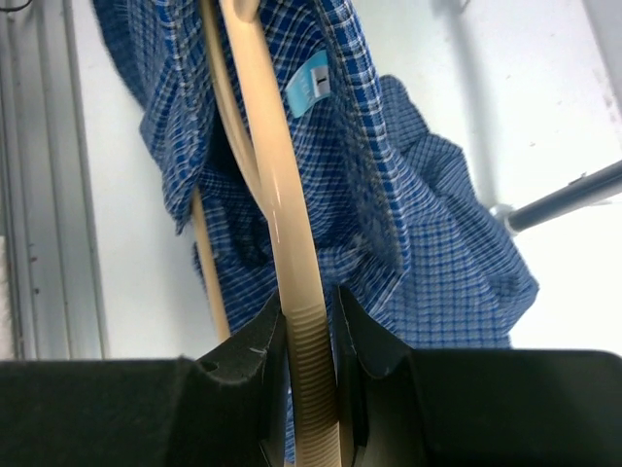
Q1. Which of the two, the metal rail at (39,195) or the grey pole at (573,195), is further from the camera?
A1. The metal rail lies farther out.

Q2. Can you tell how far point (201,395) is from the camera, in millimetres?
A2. Close to 44 millimetres.

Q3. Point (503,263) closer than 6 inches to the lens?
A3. no

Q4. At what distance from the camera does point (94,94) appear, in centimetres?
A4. Roughly 42.4 centimetres.

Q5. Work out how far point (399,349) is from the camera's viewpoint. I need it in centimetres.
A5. I'd estimate 8.5 centimetres.

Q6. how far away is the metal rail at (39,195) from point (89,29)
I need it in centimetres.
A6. Best guess: 19.7 centimetres.

